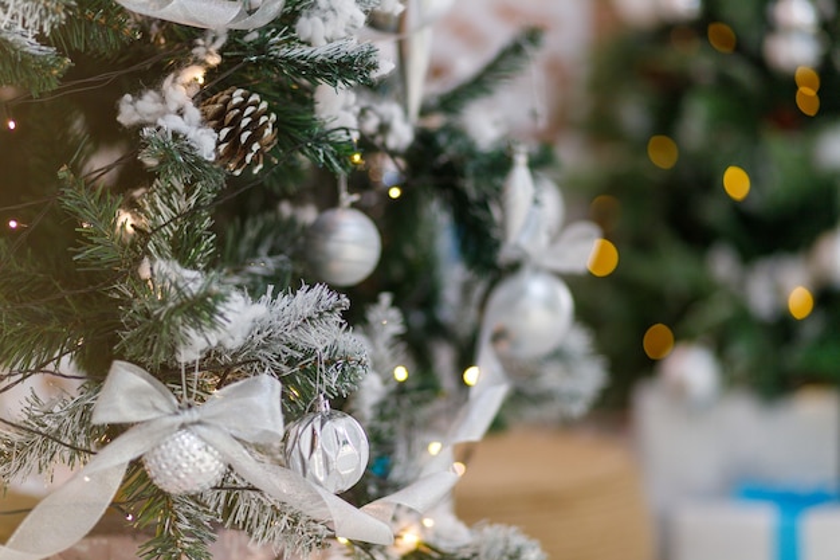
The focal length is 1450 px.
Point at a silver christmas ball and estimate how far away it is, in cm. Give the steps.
Position in the image: (529, 313)
Opposite edges: (502, 355), (554, 275)
Apparent size = sqrt((554 - 502)^2 + (355 - 275)^2) = 95 px
Actual size ≈ 8.8 cm
Distance = focal length * actual size / apparent size = 1450 * 8.8 / 95 = 134.3 cm
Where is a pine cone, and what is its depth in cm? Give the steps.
Position in the image: (240, 128)
Opposite edges: (227, 89), (255, 172)
Apparent size = sqrt((255 - 227)^2 + (172 - 89)^2) = 88 px
Actual size ≈ 5.8 cm
Distance = focal length * actual size / apparent size = 1450 * 5.8 / 88 = 95.6 cm
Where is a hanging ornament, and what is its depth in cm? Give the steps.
Position in the image: (342, 243)
Opposite edges: (342, 285), (344, 176)
Apparent size = sqrt((344 - 342)^2 + (285 - 176)^2) = 109 px
Actual size ≈ 8.6 cm
Distance = focal length * actual size / apparent size = 1450 * 8.6 / 109 = 114.4 cm
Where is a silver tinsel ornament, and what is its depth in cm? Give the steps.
Position in the image: (328, 449)
Opposite edges: (295, 421), (360, 477)
Apparent size = sqrt((360 - 295)^2 + (477 - 421)^2) = 86 px
Actual size ≈ 5.6 cm
Distance = focal length * actual size / apparent size = 1450 * 5.6 / 86 = 94.4 cm
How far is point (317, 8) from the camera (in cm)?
97.0
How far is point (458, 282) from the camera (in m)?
1.52
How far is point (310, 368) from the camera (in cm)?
94.9
